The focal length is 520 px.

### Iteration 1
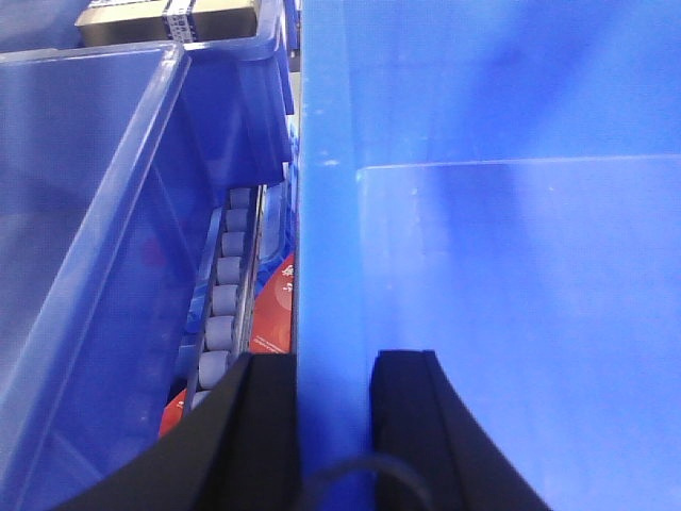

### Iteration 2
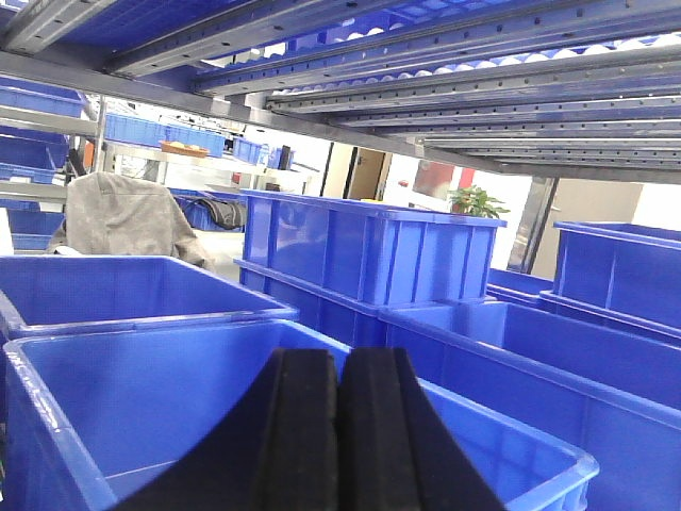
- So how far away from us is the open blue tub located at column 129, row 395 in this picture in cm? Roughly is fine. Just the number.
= 54
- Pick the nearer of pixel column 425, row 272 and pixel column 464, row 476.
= pixel column 464, row 476
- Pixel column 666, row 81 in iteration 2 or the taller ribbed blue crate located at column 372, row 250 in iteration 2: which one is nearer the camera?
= pixel column 666, row 81 in iteration 2
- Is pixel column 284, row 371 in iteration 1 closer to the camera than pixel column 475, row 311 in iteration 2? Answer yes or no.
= yes
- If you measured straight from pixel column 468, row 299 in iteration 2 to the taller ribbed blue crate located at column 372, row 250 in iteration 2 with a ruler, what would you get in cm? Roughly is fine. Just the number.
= 24
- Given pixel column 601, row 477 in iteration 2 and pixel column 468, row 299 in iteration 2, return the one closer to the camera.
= pixel column 601, row 477 in iteration 2
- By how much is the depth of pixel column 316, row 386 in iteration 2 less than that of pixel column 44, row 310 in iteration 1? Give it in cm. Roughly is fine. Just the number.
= 14
